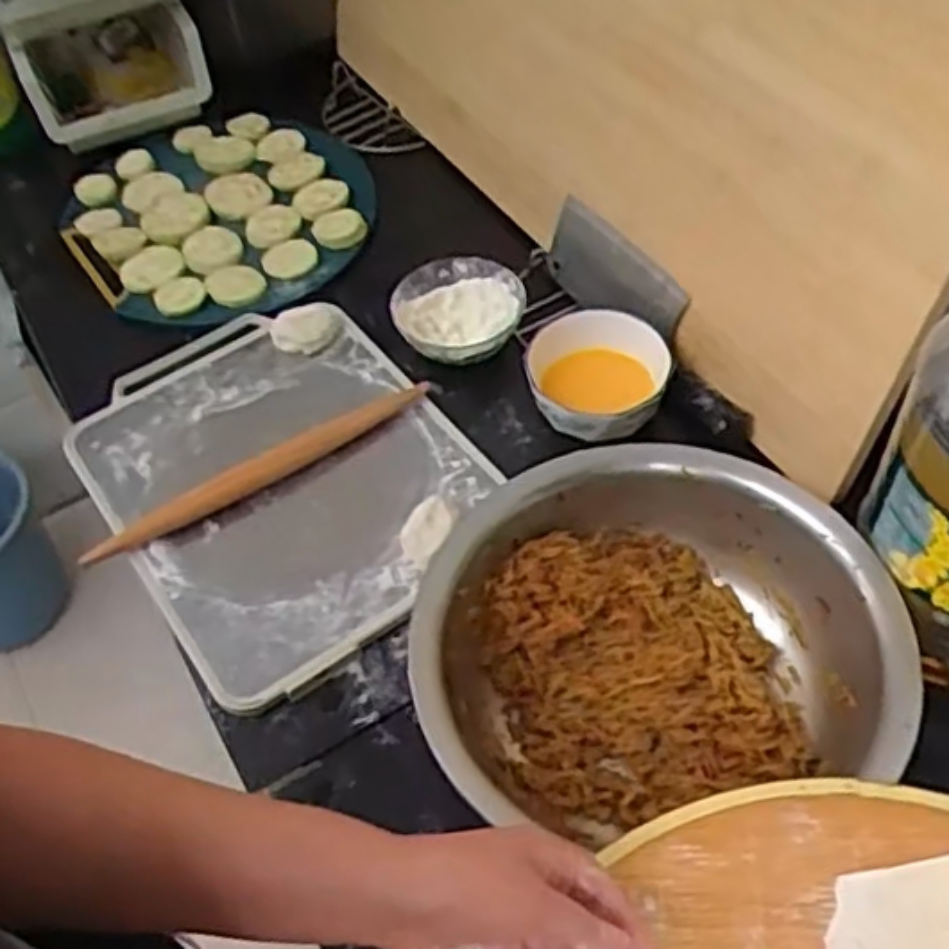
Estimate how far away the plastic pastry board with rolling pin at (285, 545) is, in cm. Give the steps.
Edge pixels: (152, 602), (449, 418)
Real size ≈ 30.3 cm
Size in pixels = √((449 − 152)² + (602 − 418)²) = 349 px
Focal length ≈ 1010 px
Depth = focal length × real size / size in pixels = 1010 × 30.3 / 349 = 87.7 cm
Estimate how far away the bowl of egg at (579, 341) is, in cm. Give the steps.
Edge pixels: (523, 366), (673, 366)
Real size ≈ 13.1 cm
Size in pixels = 673 − 523 = 150 px
Depth = focal length × real size / size in pixels = 1010 × 13.1 / 150 = 88.2 cm
